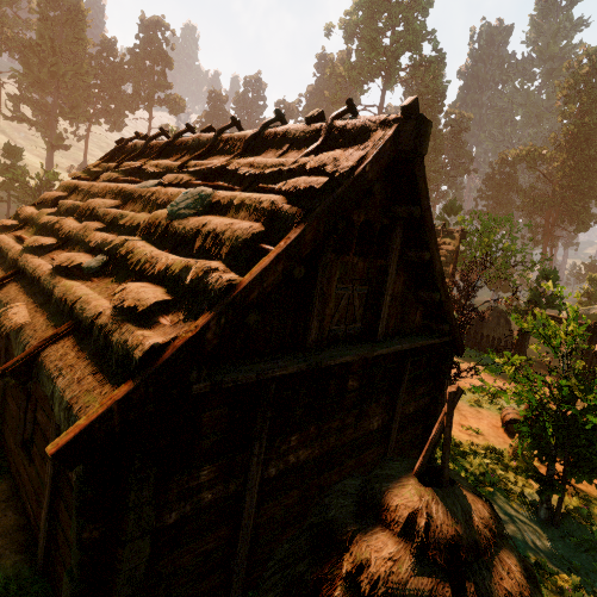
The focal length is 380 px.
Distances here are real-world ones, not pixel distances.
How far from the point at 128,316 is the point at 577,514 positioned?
37.5 ft

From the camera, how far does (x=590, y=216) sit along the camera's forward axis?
171 ft

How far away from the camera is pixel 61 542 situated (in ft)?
18.6

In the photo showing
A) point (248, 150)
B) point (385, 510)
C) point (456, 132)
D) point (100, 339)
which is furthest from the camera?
point (456, 132)

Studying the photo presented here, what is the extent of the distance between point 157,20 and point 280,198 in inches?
2790

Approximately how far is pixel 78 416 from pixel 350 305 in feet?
15.1

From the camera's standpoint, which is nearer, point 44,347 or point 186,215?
point 44,347

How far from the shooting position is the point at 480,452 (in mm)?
11892

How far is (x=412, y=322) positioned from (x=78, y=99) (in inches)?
2600

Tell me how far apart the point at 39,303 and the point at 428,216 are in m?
7.07

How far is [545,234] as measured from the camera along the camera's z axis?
5273cm

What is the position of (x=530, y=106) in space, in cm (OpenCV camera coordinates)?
(4831, -3999, 7452)

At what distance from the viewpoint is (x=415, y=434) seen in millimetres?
9627

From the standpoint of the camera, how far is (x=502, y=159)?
57.7 meters

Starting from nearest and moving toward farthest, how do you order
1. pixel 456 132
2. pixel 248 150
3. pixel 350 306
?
pixel 350 306 < pixel 248 150 < pixel 456 132

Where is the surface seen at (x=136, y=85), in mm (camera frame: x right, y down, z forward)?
(-25302, -33659, 59214)

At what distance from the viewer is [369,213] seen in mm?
6847

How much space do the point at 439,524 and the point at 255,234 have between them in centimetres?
392

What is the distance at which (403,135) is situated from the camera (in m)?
5.99

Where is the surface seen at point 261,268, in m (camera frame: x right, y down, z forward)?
(-0.44, -0.38, 4.71)

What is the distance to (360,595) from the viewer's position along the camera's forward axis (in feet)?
10.1

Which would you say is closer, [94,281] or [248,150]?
[94,281]

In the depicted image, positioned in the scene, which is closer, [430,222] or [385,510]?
[385,510]
